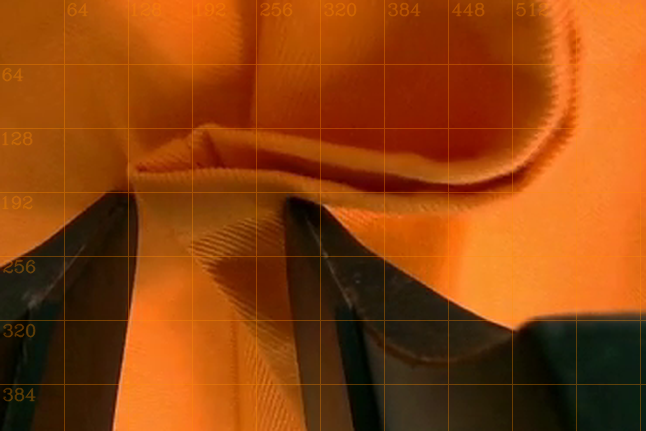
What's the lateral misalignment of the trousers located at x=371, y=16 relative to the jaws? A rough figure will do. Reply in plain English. 32 millimetres right or so.
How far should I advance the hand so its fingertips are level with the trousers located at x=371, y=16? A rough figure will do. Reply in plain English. 19 millimetres or so.
